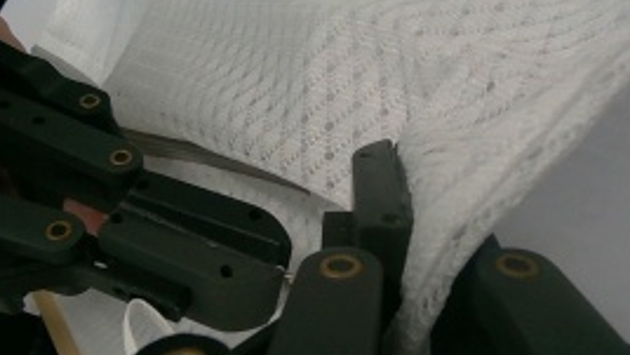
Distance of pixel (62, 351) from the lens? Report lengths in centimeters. About 24.5 centimeters.
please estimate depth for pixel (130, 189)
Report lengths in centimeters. Estimated at 12.1 centimeters.
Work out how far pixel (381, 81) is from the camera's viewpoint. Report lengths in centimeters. Depth: 13.5 centimeters.
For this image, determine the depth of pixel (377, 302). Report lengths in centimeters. Somewhere near 6.3 centimeters.
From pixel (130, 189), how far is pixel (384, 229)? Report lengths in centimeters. Estimated: 6.9 centimeters.
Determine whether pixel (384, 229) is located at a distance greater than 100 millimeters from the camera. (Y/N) N
